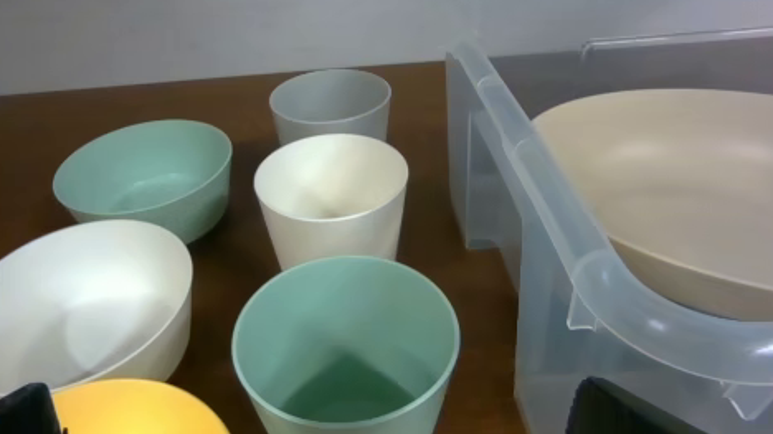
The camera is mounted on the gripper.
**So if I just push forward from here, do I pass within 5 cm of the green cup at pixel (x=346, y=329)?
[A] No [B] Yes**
A

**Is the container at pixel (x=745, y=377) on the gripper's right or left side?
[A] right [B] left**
A

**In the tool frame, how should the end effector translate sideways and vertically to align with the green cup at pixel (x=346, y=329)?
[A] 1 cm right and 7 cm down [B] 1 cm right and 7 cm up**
A

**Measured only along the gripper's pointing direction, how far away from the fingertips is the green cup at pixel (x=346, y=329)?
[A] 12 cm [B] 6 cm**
A

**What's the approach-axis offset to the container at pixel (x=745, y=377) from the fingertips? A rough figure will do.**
1 cm

